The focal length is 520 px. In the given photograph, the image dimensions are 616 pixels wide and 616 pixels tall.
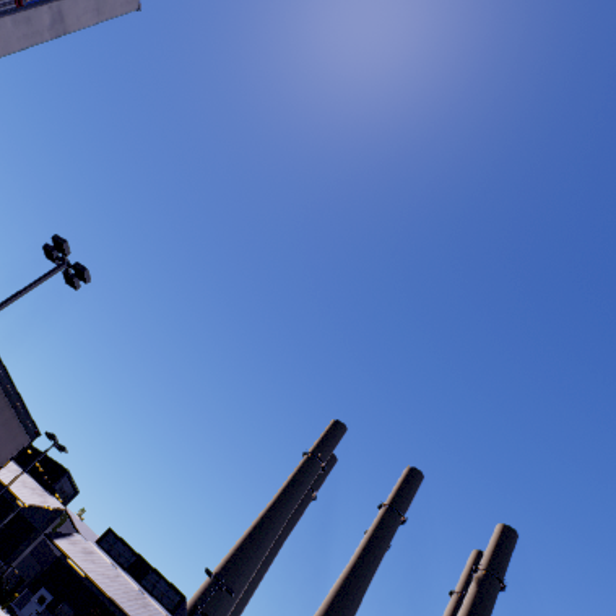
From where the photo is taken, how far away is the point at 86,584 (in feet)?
153

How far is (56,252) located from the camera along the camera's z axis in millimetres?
18971

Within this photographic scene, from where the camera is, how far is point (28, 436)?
9611 millimetres

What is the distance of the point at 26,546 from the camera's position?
139 feet

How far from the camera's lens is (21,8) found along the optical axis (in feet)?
43.2

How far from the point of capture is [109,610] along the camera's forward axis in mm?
45447

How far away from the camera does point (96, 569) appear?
43980mm

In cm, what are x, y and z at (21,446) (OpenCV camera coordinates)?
(-564, 269, 957)

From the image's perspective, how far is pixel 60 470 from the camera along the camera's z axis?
47706mm

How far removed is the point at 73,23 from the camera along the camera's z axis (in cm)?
1464
